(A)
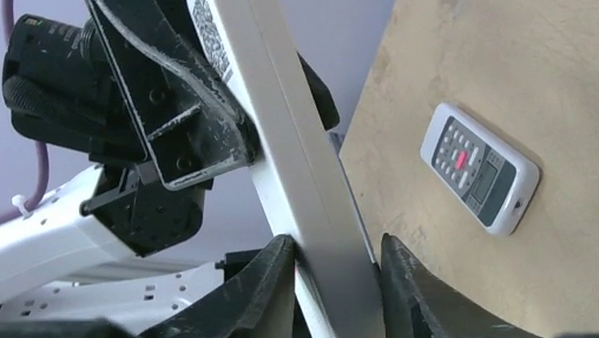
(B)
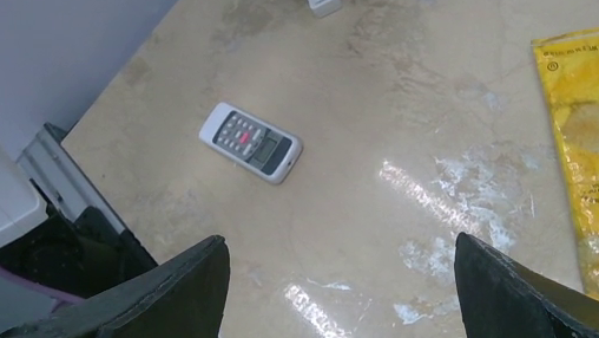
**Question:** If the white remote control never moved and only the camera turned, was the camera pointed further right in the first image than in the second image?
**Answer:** no

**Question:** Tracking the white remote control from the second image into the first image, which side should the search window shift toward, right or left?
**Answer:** right

